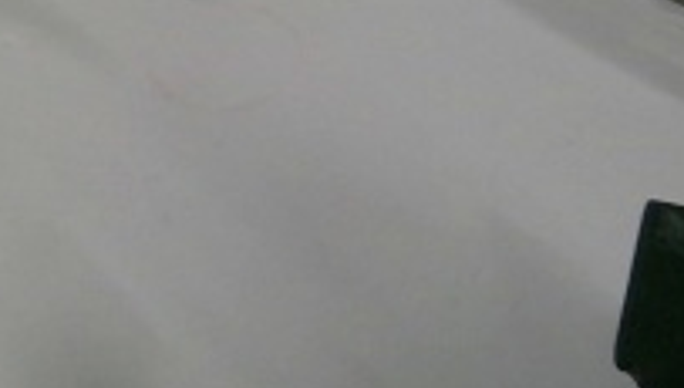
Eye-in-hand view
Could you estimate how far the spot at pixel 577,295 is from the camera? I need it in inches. 5.9 inches
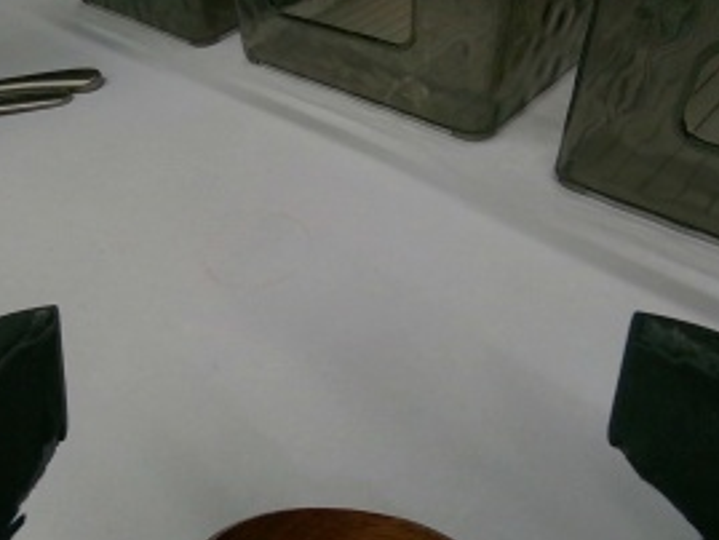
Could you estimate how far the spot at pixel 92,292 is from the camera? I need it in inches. 7.7 inches
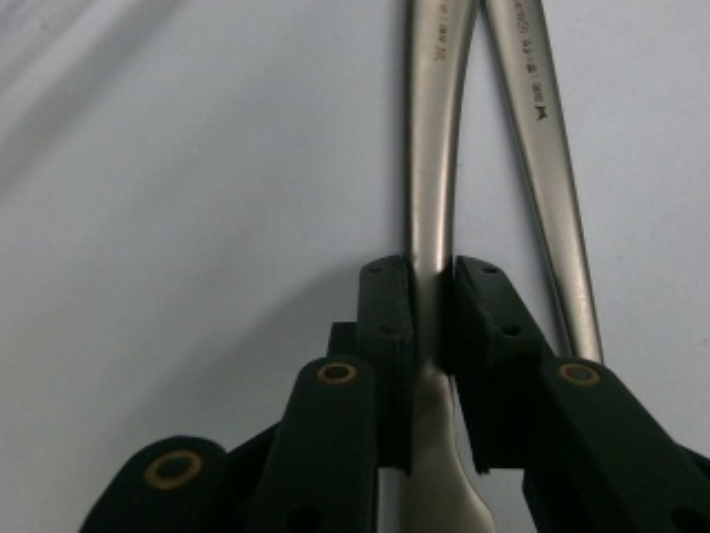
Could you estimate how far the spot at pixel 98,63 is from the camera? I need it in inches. 4.5 inches
